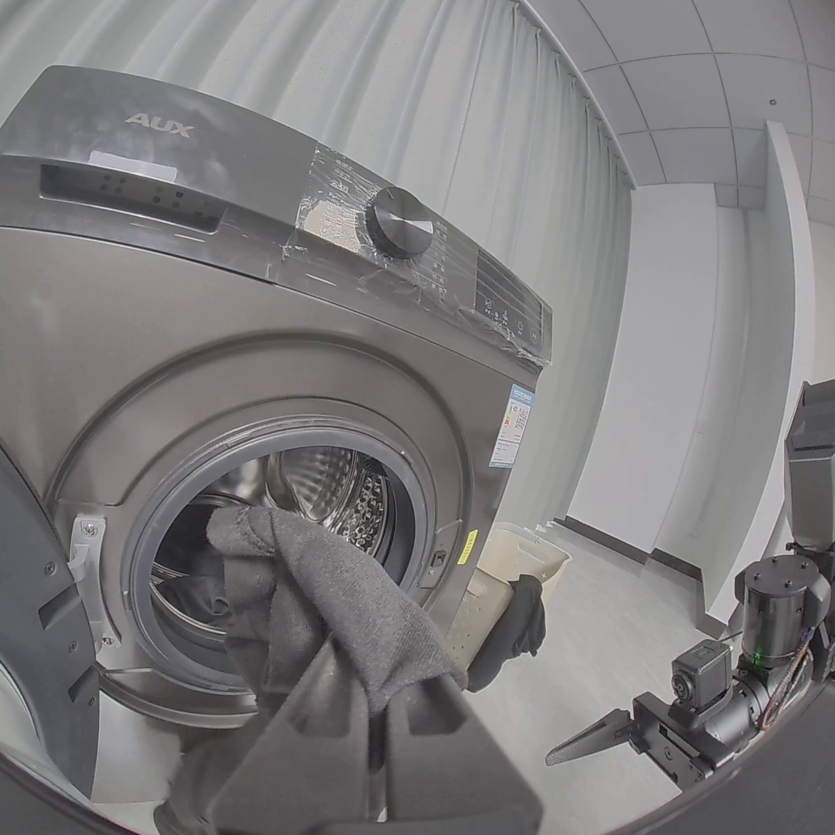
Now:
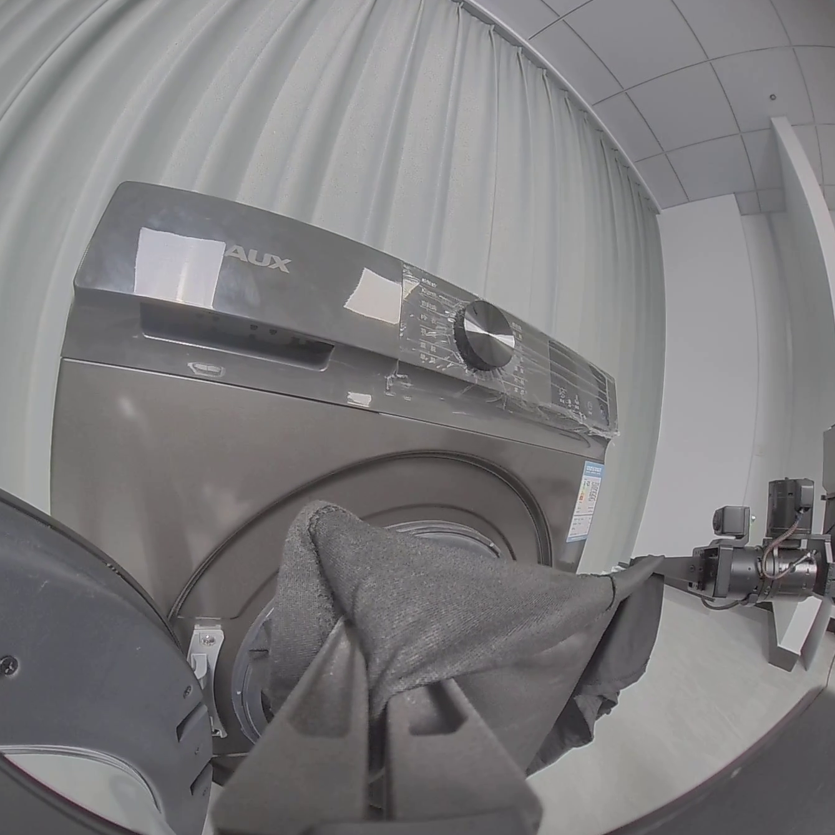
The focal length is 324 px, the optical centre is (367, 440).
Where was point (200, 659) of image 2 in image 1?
[82, 551]
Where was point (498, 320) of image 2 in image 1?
[415, 208]
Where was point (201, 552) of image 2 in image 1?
[83, 418]
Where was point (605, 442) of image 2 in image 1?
[537, 370]
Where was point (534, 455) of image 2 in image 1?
[453, 363]
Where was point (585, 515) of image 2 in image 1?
[510, 442]
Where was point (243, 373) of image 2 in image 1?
[131, 231]
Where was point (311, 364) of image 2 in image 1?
[207, 229]
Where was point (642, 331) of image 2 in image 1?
[598, 295]
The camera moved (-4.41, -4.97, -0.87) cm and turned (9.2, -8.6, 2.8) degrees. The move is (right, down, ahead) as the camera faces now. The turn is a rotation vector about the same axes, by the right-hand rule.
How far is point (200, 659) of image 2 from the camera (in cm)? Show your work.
Same point in image 1: (82, 551)
Lens distortion: too large to triangulate
Depth ≈ 20.3 cm
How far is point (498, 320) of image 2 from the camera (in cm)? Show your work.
Same point in image 1: (415, 208)
Lens distortion: too large to triangulate
Depth ≈ 26.2 cm
